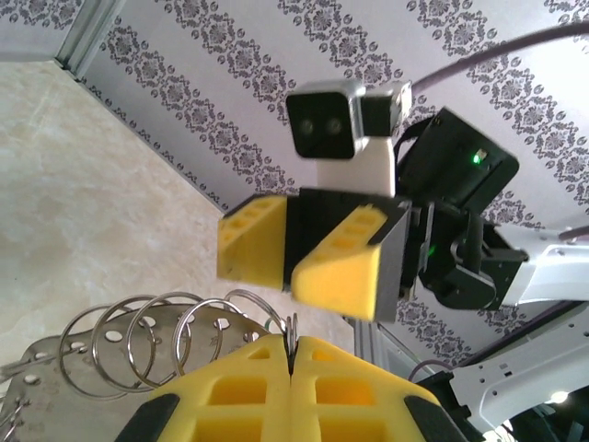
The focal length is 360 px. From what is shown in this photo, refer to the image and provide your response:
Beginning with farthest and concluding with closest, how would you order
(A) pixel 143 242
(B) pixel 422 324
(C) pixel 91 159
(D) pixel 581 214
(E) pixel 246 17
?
1. (B) pixel 422 324
2. (D) pixel 581 214
3. (E) pixel 246 17
4. (C) pixel 91 159
5. (A) pixel 143 242

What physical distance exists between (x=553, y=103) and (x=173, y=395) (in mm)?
726

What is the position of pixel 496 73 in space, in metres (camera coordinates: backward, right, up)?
(-0.579, 0.336, 0.244)

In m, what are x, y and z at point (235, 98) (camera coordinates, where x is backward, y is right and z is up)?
(-0.655, -0.096, 0.227)

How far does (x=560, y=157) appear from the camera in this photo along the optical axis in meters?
0.614

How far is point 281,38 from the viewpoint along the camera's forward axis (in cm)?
60.4

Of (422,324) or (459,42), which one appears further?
(422,324)

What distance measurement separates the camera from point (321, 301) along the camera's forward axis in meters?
0.149

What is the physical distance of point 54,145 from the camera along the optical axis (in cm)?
46.2

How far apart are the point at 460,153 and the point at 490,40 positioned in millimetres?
444

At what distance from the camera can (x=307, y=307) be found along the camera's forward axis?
63.2 centimetres

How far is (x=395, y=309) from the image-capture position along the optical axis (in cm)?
18.0

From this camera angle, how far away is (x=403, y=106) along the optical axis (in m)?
0.210

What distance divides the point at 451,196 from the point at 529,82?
47.1cm

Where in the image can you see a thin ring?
(294, 333)

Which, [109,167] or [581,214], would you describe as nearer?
[109,167]

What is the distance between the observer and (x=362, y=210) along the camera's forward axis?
0.190m

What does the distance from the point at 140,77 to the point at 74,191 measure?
1.081 feet
